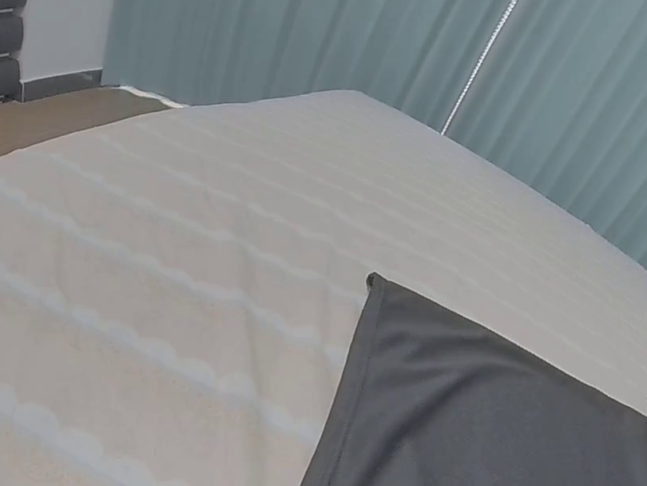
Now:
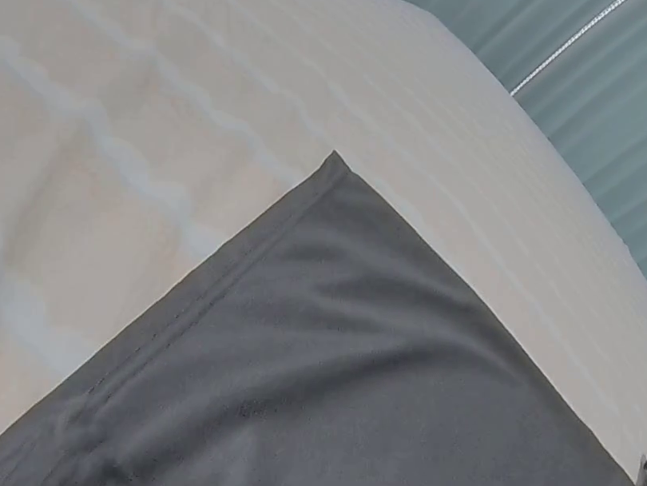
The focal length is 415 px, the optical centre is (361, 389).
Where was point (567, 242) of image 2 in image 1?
[536, 252]
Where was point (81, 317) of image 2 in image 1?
[307, 412]
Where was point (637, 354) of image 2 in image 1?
[622, 318]
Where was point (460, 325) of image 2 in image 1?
[484, 351]
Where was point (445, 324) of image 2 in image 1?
[476, 353]
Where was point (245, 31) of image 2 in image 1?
[267, 193]
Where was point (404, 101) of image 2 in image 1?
[382, 198]
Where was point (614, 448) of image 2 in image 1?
[619, 395]
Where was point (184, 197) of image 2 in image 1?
[314, 332]
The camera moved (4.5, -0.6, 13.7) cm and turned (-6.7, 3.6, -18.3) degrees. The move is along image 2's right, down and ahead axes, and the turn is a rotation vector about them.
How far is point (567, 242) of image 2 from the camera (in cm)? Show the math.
Match in image 1: (536, 252)
Lens distortion: too large to triangulate
Estimated depth ≈ 56.5 cm
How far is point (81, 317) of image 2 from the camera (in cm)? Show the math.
Match in image 1: (307, 412)
Lens distortion: too large to triangulate
Estimated depth ≈ 12.1 cm
